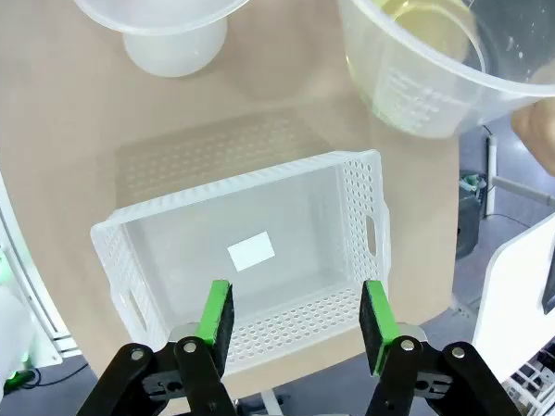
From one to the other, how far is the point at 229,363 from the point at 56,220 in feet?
0.838

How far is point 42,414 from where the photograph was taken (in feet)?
3.933

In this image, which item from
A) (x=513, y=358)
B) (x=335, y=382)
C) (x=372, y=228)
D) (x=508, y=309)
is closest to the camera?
(x=372, y=228)

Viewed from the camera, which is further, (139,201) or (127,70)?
(139,201)

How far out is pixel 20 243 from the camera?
0.418 m

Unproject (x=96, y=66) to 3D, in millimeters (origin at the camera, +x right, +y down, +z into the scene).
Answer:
(-185, -144, 286)

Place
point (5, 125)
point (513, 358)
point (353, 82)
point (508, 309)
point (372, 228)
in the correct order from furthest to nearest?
point (513, 358), point (508, 309), point (372, 228), point (353, 82), point (5, 125)

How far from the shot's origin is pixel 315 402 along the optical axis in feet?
5.009

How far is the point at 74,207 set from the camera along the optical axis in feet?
1.045

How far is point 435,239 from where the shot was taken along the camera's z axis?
0.491 metres

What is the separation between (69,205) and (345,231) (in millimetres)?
337

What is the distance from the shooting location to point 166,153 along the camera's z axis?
0.336 meters

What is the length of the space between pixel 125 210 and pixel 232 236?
130mm

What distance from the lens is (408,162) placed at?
43.2cm

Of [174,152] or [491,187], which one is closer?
[174,152]

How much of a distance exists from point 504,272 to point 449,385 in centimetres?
69.6

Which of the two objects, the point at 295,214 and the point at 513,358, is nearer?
the point at 295,214

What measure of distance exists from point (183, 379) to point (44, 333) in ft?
1.839

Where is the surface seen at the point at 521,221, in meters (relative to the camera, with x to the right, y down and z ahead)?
(1.653, 0.091, 1.855)

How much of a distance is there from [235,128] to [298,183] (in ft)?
0.325

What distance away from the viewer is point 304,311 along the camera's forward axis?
42.6 centimetres

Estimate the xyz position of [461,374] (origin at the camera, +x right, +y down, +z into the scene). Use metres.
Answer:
(0.055, 0.050, 0.081)

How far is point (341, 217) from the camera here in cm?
42.4
